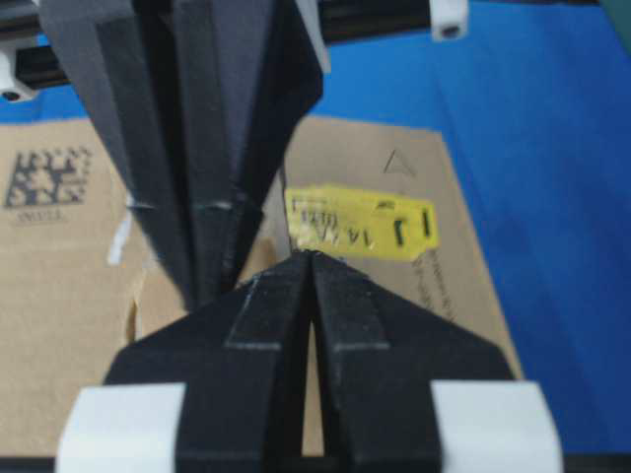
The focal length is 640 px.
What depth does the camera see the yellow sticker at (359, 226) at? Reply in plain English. In this image, the depth of the yellow sticker at (359, 226) is roughly 0.250 m.
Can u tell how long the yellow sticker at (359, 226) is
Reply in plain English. Tip to tip, the yellow sticker at (359, 226) measures about 0.061 m.
